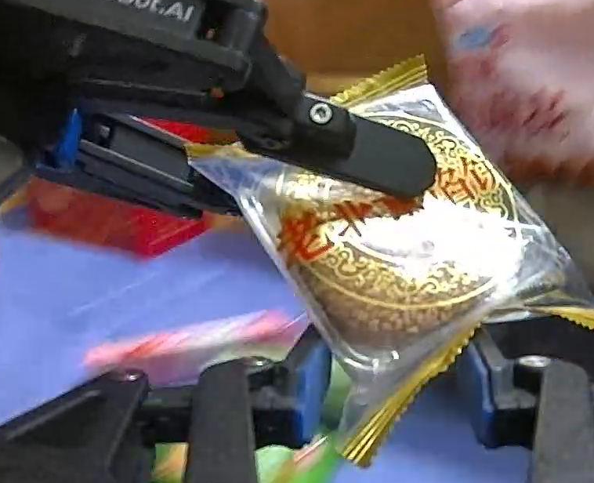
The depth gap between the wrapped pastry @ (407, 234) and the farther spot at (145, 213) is 37.0cm.
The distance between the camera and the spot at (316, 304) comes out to 14.7cm.
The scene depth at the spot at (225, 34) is 11.1cm.
